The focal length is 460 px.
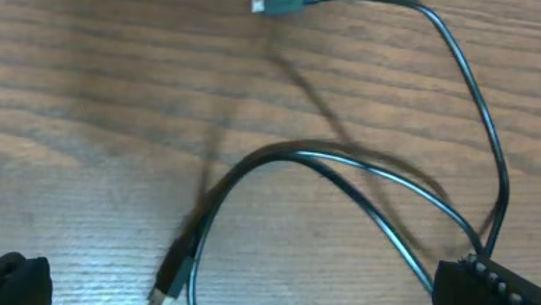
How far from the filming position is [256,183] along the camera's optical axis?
0.239 m

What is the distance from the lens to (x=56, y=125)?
0.214 m

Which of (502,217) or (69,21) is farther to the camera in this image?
(502,217)

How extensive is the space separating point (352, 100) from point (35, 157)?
0.165m

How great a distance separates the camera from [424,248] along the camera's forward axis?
0.263 m

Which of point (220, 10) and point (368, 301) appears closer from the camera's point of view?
point (220, 10)

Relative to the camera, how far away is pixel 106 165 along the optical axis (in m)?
0.220

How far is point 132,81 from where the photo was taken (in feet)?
0.729

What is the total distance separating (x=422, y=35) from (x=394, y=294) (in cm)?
14.6

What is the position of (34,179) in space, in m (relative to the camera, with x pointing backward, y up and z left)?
(-0.212, -0.013, 0.113)

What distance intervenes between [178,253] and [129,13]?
4.86 inches

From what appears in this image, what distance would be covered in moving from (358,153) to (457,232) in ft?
0.249

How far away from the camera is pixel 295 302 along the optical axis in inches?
9.63

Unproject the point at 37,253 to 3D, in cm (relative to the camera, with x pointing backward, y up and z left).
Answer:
(-21.3, -4.8, 11.1)

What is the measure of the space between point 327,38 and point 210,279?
14.1 centimetres

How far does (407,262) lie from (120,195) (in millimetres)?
159

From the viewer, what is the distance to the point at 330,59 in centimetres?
24.8

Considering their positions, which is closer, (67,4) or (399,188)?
(67,4)

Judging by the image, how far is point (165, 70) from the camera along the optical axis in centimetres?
22.6

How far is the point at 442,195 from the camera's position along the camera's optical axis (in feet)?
0.870

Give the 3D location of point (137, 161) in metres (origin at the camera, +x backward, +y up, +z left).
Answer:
(-0.223, -0.004, 0.066)
